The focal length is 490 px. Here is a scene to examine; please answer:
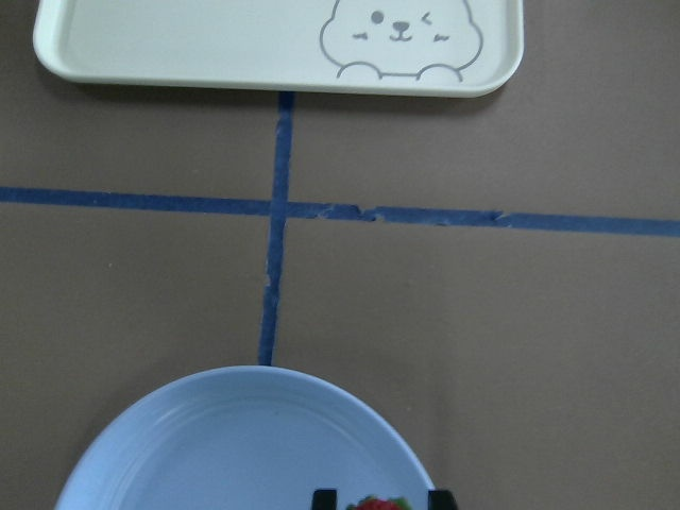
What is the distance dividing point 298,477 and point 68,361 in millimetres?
149

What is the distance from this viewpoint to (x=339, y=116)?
30.9 cm

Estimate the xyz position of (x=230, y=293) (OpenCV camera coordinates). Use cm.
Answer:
(-6.6, 2.4, 29.0)

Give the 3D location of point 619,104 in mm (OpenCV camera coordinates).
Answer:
(172, -92, 303)

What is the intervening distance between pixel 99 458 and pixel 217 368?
0.072m

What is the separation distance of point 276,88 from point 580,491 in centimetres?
29.1

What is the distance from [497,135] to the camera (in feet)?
0.993

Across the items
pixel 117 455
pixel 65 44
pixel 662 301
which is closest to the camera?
pixel 117 455

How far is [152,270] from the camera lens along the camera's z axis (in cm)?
29.5

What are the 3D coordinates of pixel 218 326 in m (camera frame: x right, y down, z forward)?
(-0.072, 0.043, 0.287)

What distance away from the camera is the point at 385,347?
28.0 cm

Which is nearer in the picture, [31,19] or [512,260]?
[512,260]

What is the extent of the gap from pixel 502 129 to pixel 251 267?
0.575ft

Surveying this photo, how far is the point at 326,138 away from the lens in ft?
1.006

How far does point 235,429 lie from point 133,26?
26.7cm

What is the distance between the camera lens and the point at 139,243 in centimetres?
29.8

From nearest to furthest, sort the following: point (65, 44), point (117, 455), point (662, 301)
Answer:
point (117, 455), point (662, 301), point (65, 44)

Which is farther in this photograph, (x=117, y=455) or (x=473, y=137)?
(x=473, y=137)

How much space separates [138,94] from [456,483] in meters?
0.302

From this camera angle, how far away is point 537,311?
0.921 ft

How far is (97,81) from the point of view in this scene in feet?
1.025

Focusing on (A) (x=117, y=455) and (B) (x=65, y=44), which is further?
(B) (x=65, y=44)

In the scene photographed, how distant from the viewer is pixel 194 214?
11.82 inches
